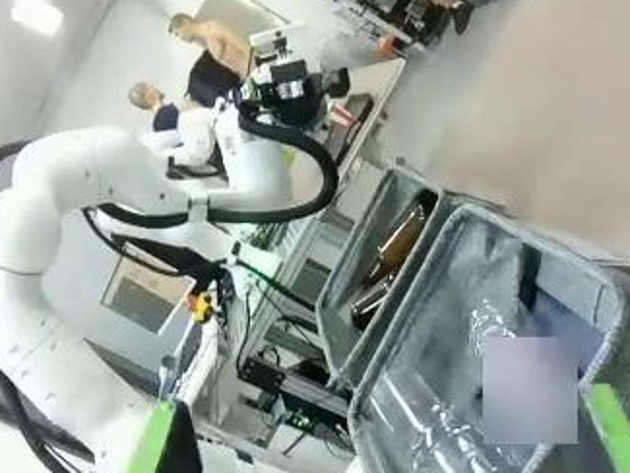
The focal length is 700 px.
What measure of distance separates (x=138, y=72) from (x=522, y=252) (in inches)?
208.17

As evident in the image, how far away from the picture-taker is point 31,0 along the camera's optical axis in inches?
154.98

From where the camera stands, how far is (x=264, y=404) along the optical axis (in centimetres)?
230.4

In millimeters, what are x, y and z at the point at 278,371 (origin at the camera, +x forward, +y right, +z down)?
(2272, -123, 441)

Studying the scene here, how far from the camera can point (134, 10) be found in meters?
5.312

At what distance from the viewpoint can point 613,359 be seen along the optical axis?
31.8 centimetres

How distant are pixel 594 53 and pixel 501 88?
8.53 inches

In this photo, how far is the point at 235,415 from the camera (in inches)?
93.90

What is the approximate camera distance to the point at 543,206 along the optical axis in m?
0.651

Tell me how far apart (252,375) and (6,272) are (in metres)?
1.535

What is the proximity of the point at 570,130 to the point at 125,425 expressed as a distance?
630mm

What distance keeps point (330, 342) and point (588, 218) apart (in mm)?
331

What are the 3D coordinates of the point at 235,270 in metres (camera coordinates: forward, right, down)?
(2.349, -0.268, 0.114)

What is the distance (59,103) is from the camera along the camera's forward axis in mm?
5361

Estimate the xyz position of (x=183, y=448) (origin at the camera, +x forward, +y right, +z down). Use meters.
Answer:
(0.132, -0.026, 0.041)

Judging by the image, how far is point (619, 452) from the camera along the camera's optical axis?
0.109m

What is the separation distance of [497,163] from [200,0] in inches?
199.13

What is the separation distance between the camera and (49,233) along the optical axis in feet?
2.687
